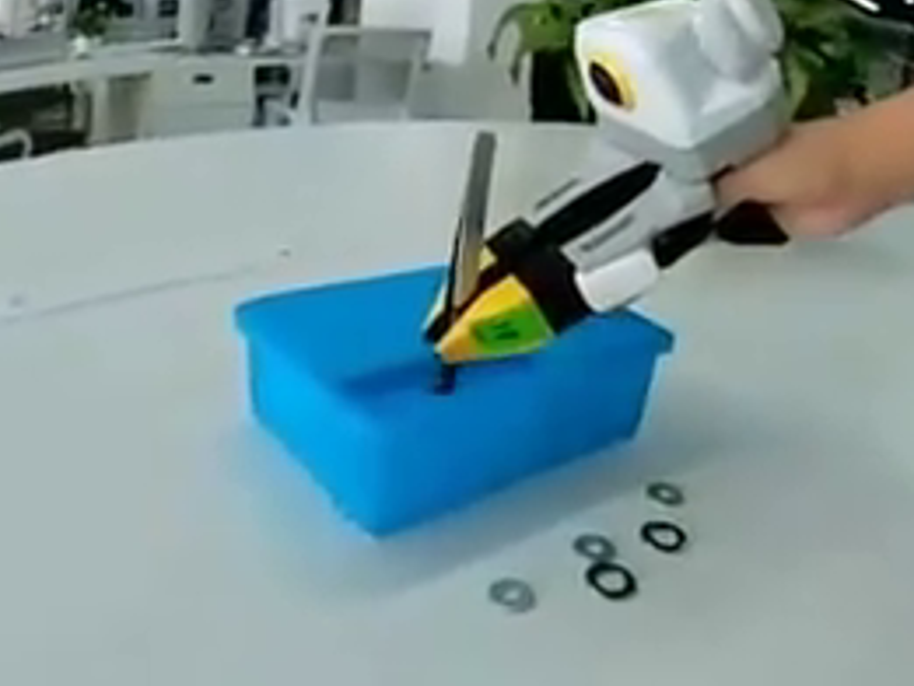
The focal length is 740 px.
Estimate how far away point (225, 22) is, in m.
2.798
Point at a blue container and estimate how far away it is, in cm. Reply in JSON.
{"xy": [400, 453], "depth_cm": 25.3}
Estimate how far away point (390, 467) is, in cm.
25.2
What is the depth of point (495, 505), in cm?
29.5
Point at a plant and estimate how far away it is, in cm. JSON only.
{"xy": [838, 43], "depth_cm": 62.2}
